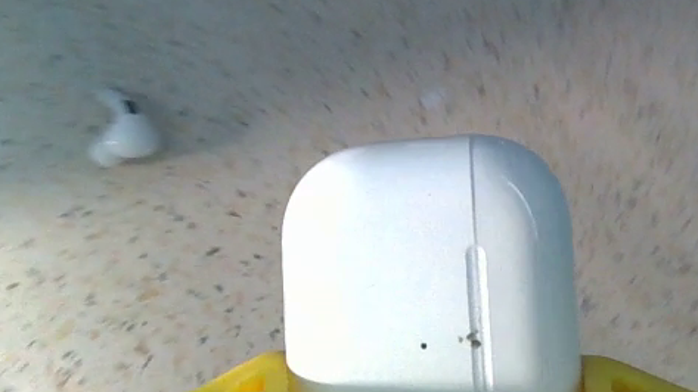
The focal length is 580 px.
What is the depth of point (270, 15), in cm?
22.7
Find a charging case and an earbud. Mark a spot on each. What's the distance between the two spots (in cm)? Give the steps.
Charging case: pixel (433, 316), depth ≈ 7.8 cm
Earbud: pixel (130, 139), depth ≈ 19.7 cm
Difference in the image plane ≈ 10.8 cm
Depth difference = 19.7 - 7.8 = 11.9 cm
Total distance = √(difference in the image plane² + depth difference²) = √(10.8² + 11.9²) = 16.1 cm
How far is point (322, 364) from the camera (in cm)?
8.0
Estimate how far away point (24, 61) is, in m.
0.216
